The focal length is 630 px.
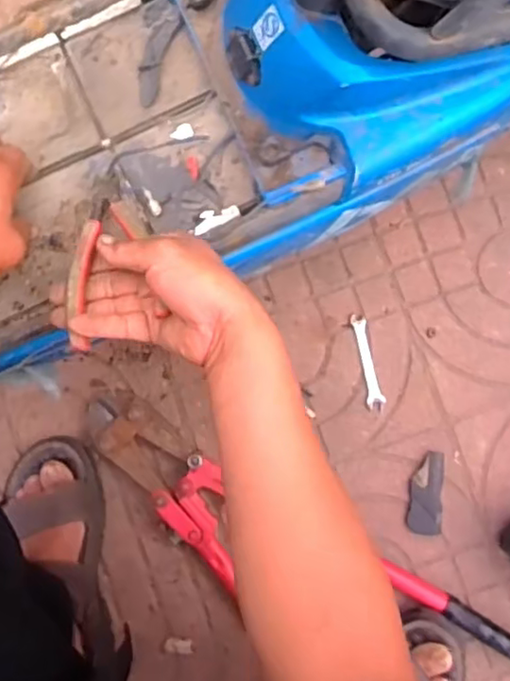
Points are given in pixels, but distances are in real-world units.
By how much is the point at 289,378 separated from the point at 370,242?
39.1 centimetres

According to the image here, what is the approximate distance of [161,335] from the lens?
498 millimetres

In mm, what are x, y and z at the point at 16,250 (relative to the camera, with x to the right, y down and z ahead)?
(-170, -64, 463)

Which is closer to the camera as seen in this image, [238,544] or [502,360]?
[238,544]

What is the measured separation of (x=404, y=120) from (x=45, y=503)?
1.866 feet

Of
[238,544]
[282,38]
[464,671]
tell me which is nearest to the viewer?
[238,544]

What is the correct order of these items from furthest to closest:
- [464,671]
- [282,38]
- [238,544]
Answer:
[464,671], [282,38], [238,544]

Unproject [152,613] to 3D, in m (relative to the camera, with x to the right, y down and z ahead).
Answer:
(-0.123, 0.330, 0.783)

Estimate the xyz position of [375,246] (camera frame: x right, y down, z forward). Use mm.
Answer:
(150, -118, 779)

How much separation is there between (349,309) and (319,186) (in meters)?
0.282

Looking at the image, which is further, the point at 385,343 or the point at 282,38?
the point at 385,343

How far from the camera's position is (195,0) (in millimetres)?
528

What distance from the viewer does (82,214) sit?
53.9 centimetres

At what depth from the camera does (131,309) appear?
1.661ft

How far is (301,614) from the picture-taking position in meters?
0.388

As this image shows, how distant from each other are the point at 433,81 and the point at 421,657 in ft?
2.116

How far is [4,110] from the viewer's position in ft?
1.838

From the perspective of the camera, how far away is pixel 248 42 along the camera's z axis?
1.593 ft

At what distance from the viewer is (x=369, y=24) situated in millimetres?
416

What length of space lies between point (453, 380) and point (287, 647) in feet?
1.504

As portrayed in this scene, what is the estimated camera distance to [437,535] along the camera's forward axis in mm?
763

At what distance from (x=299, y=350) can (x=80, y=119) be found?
0.362 m

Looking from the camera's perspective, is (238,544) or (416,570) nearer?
(238,544)
